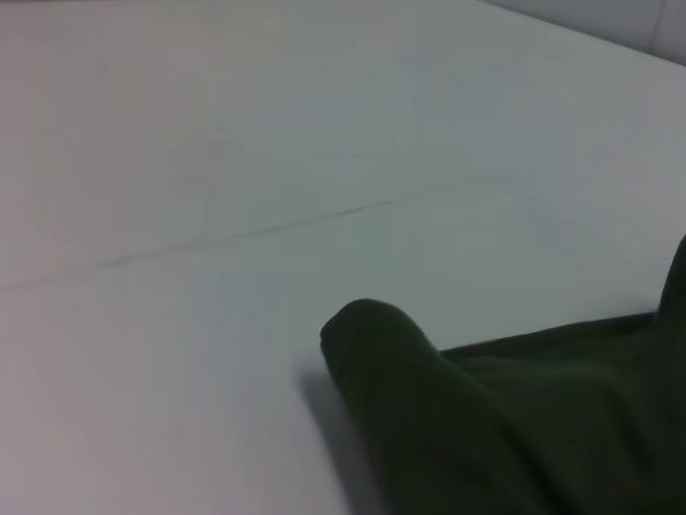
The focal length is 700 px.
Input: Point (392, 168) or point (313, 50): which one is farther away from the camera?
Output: point (313, 50)
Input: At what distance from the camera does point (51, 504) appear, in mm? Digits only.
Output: 225
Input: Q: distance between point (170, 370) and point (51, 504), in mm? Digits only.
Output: 72
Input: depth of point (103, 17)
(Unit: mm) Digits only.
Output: 775
